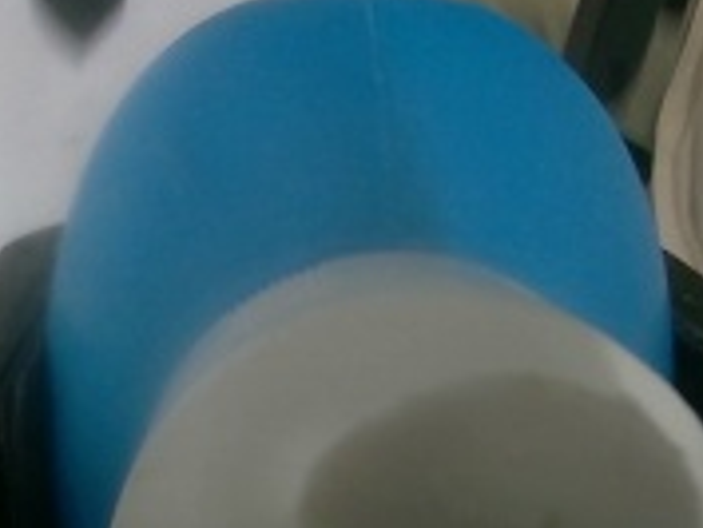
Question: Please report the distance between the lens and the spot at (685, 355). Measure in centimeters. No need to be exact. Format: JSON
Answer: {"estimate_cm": 9}

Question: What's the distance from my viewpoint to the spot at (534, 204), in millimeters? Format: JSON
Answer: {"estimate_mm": 80}

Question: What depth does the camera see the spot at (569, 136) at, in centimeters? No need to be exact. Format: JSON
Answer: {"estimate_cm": 9}

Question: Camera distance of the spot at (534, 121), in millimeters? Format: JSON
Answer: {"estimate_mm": 84}

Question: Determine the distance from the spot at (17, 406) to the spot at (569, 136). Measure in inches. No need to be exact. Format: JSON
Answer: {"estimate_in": 2}

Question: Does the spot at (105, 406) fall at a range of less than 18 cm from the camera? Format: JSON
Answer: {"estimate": true}

